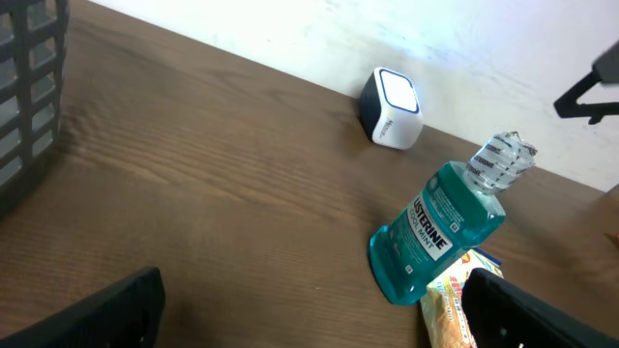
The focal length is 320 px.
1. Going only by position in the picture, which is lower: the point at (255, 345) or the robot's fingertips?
the point at (255, 345)
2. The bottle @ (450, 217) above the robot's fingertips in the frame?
yep
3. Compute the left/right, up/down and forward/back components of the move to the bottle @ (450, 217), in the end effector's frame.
right by 10.8 centimetres; down by 6.5 centimetres; forward by 13.4 centimetres
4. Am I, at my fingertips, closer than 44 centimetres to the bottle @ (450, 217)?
yep
